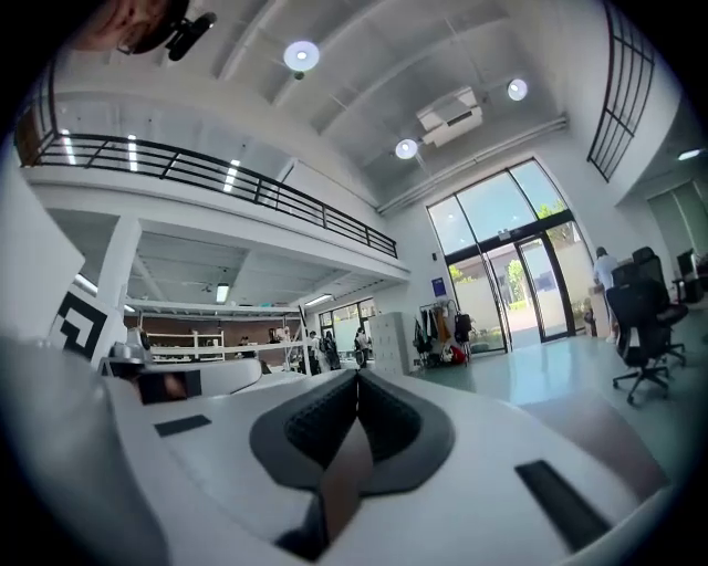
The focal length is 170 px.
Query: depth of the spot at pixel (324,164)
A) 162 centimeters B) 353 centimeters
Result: B
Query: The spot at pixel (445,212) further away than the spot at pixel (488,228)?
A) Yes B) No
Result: A
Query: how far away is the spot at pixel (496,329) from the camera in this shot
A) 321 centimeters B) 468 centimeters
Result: A
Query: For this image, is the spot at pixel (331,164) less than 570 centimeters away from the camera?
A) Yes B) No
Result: A
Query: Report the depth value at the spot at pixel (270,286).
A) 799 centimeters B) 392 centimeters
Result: B
